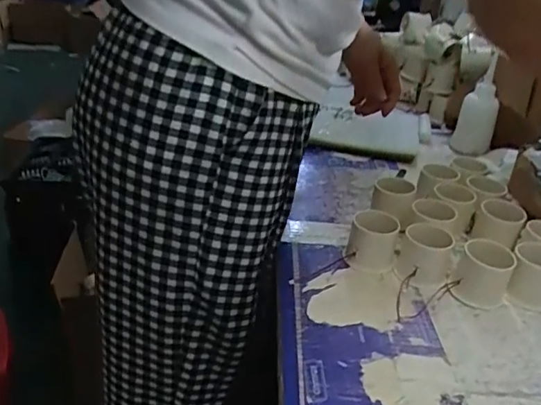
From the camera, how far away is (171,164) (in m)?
0.53

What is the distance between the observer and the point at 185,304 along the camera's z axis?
588 millimetres

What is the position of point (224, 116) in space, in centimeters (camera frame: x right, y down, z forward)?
(-4.4, -8.2, 51.2)

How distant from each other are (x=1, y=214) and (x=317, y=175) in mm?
923

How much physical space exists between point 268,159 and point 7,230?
103.4 centimetres

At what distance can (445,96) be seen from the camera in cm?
100.2

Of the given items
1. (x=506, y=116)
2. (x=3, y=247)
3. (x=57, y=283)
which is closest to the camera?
(x=506, y=116)

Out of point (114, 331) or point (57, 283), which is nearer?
point (114, 331)

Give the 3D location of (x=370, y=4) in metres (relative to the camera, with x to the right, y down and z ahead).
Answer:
(0.286, -0.565, 1.538)

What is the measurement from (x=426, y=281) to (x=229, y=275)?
0.21m

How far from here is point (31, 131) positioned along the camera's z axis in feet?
6.76

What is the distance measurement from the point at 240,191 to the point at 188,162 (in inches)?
2.33

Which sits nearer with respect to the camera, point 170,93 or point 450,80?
point 170,93

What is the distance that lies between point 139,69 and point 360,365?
333mm

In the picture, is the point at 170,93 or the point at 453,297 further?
the point at 453,297

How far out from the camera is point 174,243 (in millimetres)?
559

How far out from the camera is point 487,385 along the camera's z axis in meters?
0.46

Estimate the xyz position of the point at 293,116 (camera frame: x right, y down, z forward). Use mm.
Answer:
(23, -90, 560)

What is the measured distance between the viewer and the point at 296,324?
50.1 centimetres

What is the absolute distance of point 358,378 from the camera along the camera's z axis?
448 millimetres

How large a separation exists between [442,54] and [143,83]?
2.164ft

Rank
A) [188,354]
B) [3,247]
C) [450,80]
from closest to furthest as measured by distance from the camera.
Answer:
1. [188,354]
2. [450,80]
3. [3,247]

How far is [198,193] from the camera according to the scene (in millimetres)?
537
